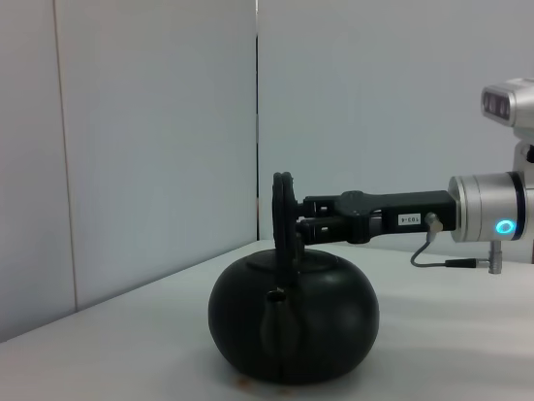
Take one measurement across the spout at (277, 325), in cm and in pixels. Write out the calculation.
Actual size ≈ 2.7 cm
Endpoints: (261, 325), (298, 325)
Apparent size = 298 - 261 = 37 px
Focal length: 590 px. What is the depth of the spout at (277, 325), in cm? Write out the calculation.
Depth = focal length · actual size / apparent size = 590 · 2.7 / 37 = 43.1 cm
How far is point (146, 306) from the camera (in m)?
0.656
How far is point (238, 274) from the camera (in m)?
0.458
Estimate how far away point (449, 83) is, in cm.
78.7
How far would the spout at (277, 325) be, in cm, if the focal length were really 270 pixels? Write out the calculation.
Depth = focal length · actual size / apparent size = 270 · 2.7 / 37 = 19.7 cm
